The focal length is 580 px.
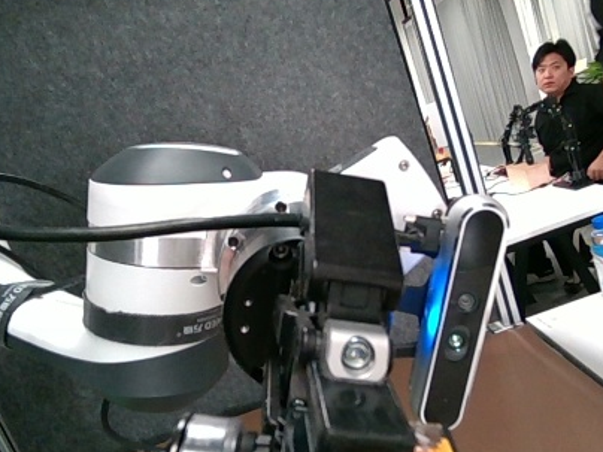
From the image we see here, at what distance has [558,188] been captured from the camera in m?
2.414

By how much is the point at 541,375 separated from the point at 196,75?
0.939 meters

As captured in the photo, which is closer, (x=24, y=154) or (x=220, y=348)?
(x=220, y=348)

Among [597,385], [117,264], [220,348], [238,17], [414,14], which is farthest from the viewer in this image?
[238,17]

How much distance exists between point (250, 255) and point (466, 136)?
105.0cm

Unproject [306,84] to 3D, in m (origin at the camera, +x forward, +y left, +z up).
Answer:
(1.300, -0.013, 0.311)

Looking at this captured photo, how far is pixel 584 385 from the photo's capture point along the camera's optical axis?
3.147 ft

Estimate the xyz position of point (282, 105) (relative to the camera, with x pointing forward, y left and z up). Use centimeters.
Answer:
(130.3, 4.0, 26.6)

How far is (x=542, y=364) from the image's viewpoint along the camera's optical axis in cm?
107.3

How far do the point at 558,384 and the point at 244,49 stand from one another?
930 millimetres

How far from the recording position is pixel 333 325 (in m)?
0.173

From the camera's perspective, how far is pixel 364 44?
129.1 centimetres

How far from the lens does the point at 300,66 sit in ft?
4.252

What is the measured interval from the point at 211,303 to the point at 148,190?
0.076 metres

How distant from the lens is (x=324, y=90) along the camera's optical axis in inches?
51.22

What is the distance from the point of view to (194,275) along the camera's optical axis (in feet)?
1.116

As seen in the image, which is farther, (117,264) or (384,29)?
(384,29)

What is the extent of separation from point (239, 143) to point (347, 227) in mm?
1131

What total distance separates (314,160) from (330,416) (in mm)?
1188

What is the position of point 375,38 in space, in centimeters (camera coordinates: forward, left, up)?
(128.9, -16.3, 41.0)

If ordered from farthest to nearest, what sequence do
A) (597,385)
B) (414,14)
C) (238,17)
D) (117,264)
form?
(238,17) > (414,14) > (597,385) > (117,264)

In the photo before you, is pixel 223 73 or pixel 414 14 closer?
pixel 414 14

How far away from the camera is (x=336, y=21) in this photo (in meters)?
1.285
